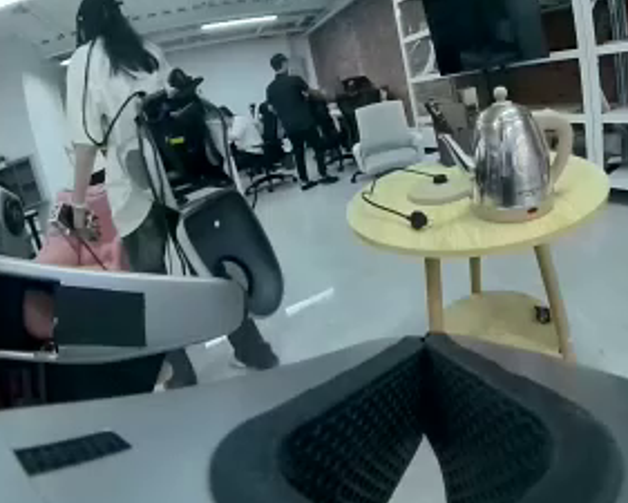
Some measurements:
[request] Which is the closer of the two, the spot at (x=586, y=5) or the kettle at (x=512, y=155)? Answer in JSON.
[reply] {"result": "kettle at (x=512, y=155)"}
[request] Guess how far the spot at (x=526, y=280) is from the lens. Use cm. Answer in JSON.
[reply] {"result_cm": 138}
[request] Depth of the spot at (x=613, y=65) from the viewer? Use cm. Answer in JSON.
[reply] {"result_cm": 148}
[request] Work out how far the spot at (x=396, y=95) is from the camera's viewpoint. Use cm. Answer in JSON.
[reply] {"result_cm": 428}
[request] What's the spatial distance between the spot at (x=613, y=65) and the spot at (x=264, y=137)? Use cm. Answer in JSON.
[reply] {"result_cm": 413}
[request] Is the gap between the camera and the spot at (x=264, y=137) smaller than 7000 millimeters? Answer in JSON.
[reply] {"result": true}
